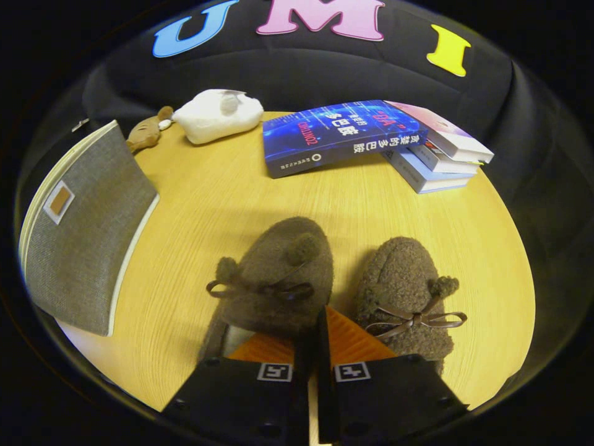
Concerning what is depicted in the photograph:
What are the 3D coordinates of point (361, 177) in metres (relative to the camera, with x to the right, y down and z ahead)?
(0.102, -0.085, 0.306)

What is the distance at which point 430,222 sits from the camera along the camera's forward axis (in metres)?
0.249

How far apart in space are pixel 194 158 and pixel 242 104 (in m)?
0.158

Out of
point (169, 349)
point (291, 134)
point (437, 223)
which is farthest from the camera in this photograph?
point (291, 134)

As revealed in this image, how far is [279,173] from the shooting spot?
0.964 ft

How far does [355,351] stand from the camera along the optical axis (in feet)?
0.257

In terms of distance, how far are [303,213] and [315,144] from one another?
0.391 feet

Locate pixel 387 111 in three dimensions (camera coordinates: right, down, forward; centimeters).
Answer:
(16.4, -24.6, 30.3)

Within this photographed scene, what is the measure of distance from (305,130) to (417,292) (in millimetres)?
308

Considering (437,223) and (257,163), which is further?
(257,163)

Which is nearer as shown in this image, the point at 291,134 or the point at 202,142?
the point at 291,134

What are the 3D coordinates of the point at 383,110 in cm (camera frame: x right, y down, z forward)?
(16.1, -25.2, 30.9)

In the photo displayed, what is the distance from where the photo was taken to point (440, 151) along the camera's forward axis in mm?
263

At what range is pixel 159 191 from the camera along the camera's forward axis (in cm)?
30.2

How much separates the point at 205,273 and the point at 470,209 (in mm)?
430

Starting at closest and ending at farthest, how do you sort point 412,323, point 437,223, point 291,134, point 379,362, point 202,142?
point 379,362, point 412,323, point 437,223, point 291,134, point 202,142

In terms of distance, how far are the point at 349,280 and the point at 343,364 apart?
0.140m

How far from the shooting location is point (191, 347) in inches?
5.91

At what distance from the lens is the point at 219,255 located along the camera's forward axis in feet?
0.733

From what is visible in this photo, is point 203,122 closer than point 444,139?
No

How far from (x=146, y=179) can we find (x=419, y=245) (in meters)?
0.371

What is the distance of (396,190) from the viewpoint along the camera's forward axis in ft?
0.946

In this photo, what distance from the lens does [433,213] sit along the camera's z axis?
0.259 meters
